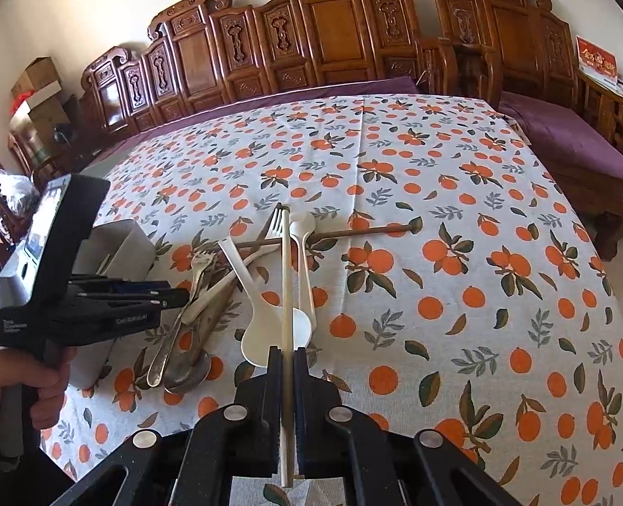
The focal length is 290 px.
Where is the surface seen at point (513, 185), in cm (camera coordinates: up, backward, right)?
(9.4, -30.3, 26.2)

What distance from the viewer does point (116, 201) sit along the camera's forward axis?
499 millimetres

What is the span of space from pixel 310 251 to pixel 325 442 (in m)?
0.220

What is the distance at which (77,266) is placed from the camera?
11.89 inches

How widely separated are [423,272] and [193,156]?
0.495 m

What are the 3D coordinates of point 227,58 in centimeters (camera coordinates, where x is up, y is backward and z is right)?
(96.4, -113.5, -37.6)

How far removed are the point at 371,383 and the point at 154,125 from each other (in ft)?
5.824

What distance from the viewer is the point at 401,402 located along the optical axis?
16.8 cm

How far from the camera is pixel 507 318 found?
192 millimetres

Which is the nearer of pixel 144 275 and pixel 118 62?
pixel 144 275

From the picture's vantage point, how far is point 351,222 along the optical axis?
0.299m

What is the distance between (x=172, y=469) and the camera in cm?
5.5

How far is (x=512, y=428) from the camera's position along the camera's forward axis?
13.5 cm

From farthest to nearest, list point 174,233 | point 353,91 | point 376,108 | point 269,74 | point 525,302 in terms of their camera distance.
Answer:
point 269,74, point 353,91, point 376,108, point 174,233, point 525,302

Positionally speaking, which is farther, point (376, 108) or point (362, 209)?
point (376, 108)

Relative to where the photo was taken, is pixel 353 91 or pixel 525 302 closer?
pixel 525 302

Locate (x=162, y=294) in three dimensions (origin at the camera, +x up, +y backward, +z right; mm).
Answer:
(-32, -216, -124)

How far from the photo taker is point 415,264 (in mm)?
247

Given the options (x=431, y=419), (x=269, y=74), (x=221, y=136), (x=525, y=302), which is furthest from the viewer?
(x=269, y=74)

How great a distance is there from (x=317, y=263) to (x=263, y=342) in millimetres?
101

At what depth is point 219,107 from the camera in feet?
3.984

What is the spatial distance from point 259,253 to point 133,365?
0.558 feet

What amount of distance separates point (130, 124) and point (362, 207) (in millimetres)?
1792
